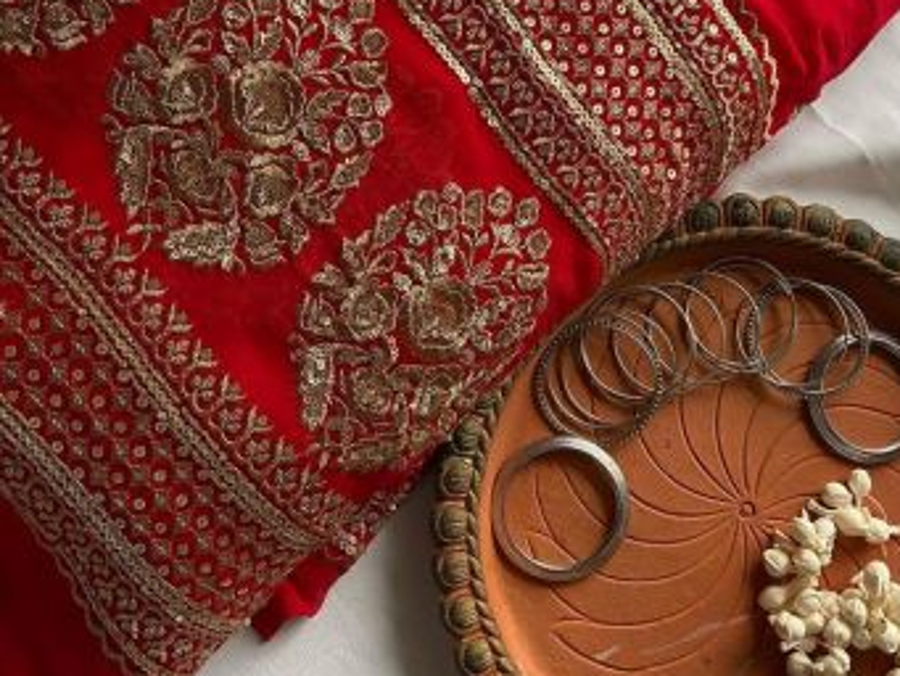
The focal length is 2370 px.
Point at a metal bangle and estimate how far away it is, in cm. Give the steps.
Position in the image: (608, 479)
Edges: (537, 579), (584, 439)
Apparent span = sqrt((584 - 537)^2 + (579 - 439)^2) = 148 px
Physical span ≈ 6.9 cm
Depth = focal length * physical span / apparent span = 2370 * 6.9 / 148 = 110.5 cm
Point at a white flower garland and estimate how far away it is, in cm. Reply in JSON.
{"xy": [848, 629], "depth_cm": 109.1}
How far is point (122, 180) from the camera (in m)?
0.979
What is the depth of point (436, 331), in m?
1.006
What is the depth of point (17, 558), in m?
1.000
